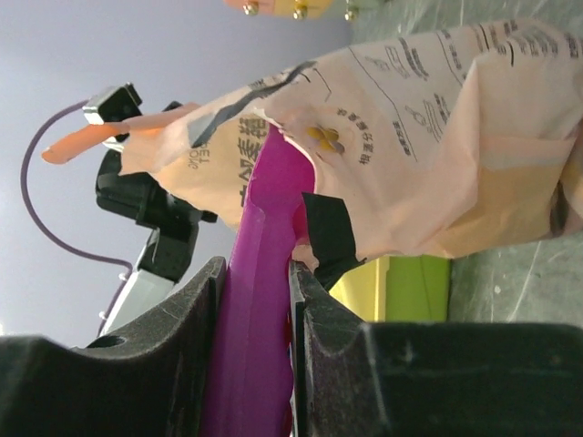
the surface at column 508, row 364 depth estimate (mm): 33
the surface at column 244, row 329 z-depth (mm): 112
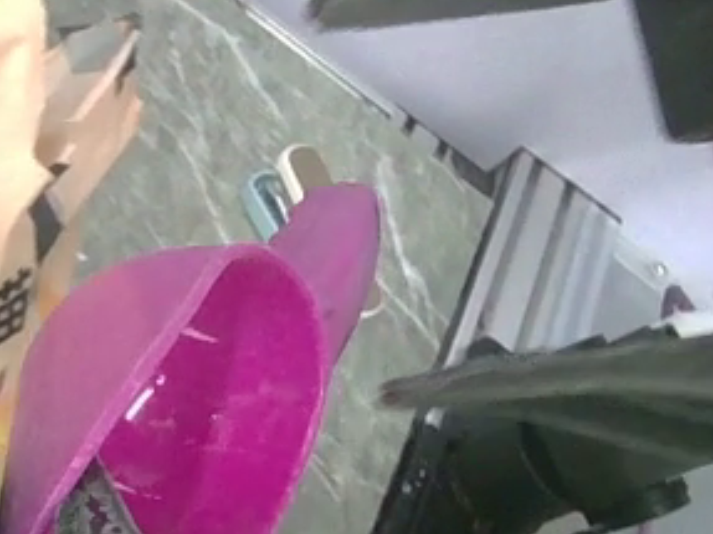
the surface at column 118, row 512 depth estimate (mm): 109
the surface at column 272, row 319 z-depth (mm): 205
